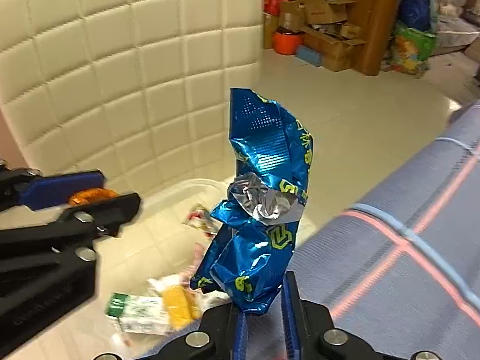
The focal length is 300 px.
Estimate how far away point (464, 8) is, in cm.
356.0
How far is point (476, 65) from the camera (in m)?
2.893
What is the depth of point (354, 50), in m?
1.948
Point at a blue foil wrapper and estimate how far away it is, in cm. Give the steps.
Pixel: (246, 258)
Endpoints: (235, 303), (278, 103)
Size in the image = √((278 - 235)² + (303 - 103)²) = 205 px
True size ≈ 7.2 cm
Distance = focal length · true size / size in the image = 300 · 7.2 / 205 = 10.5 cm
